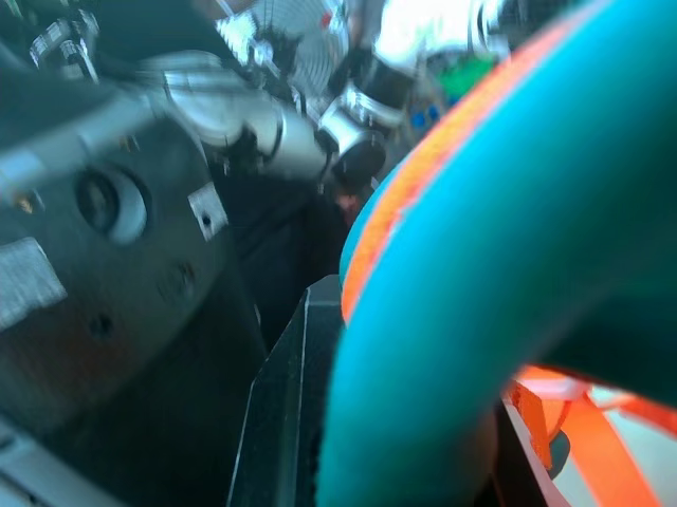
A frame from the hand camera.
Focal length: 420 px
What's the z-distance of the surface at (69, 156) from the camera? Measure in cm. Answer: about 20.7cm
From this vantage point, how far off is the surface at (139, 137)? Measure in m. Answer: about 0.243m
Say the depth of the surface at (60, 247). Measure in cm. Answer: about 19.5cm
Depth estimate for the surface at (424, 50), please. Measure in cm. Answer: about 40.3cm
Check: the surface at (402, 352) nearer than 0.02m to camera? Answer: no
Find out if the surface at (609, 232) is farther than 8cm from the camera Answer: no
